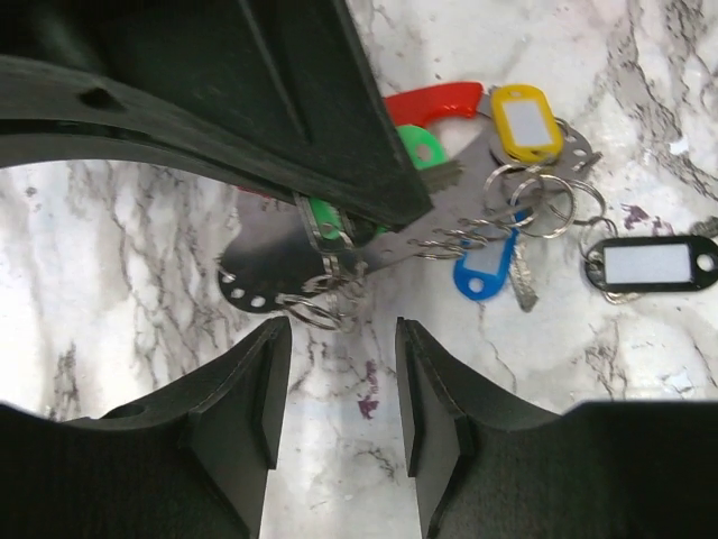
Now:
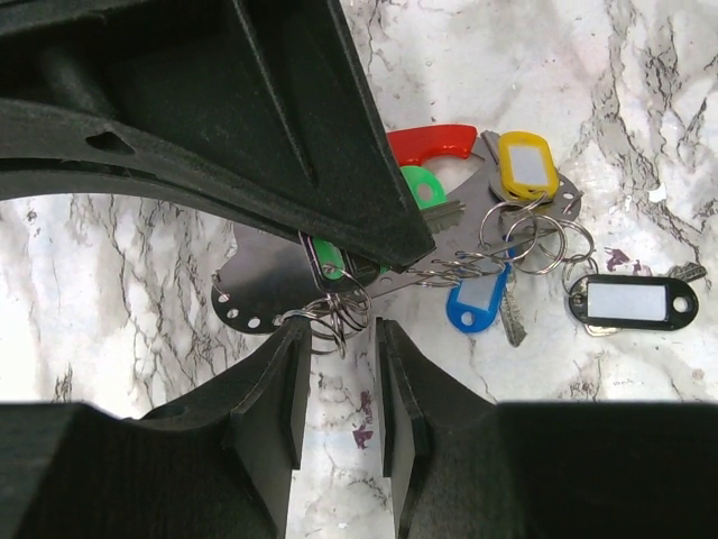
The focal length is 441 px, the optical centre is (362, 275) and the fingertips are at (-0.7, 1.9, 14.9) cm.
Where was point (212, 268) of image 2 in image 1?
[212, 239]
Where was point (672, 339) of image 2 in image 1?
[696, 300]
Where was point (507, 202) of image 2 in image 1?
[510, 165]
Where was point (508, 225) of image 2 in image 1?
[512, 188]
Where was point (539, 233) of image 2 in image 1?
[546, 194]
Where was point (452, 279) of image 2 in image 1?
[456, 250]
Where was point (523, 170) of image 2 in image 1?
[522, 129]
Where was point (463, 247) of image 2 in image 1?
[466, 214]
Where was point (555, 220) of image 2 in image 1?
[564, 180]
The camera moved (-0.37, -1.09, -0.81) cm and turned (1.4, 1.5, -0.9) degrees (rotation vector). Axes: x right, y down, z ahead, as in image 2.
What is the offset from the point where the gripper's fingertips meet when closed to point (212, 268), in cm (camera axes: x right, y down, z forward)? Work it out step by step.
Match in image 1: (212, 239)
Lens distortion: small
With the camera's turn undone = (212, 239) rotated by (-1.4, -1.5, 0.9) degrees = (200, 247)
Disparity in y = 247 - 268 = -21 px
Pixels from centre = 247 - 275 = -28 px
Depth = (focal length · move down - pixels from centre · move ahead) / disparity = (441 · (-1.09) - (-28) · (-0.81)) / (-21) = (-480.69 - 22.68) / (-21) = -503.37 / (-21) = 24.0 cm
Right of the camera = (x - centre x) · depth / focal length = (212 - 362) · 24.0 / 441 = -8.2 cm
Down from the camera = (y - centre y) · depth / focal length = (268 - 275) · 24.0 / 441 = -0.4 cm
From the fingertips = (right, down, depth) - fingertips = (-8.2, -0.4, 24.0) - (-0.7, 1.9, 14.9) = (-7.5, -2.3, 9.1) cm
If I closed now, would that point be between the fingertips? no
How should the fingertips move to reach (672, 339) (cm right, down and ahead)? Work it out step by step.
Match in image 1: (696, 300)
Lens distortion: small
With the camera's turn undone = (696, 300) rotated by (-1.4, -1.5, 0.9) degrees = (678, 315)
Disparity in y = 315 - 339 = -24 px
Pixels from centre = 315 - 275 = 40 px
Depth = (focal length · move down - pixels from centre · move ahead) / disparity = (441 · (-1.09) - 40 · (-0.81)) / (-24) = (-480.69 - (-32.4)) / (-24) = -448.29 / (-24) = 18.7 cm
Right of the camera ≈ 13.3 cm
Down from the camera ≈ 2.8 cm
From the fingertips = (right, down, depth) - fingertips = (13.3, 2.8, 18.7) - (-0.7, 1.9, 14.9) = (14.0, 0.9, 3.8) cm
If I closed now, would that point be between the fingertips? no
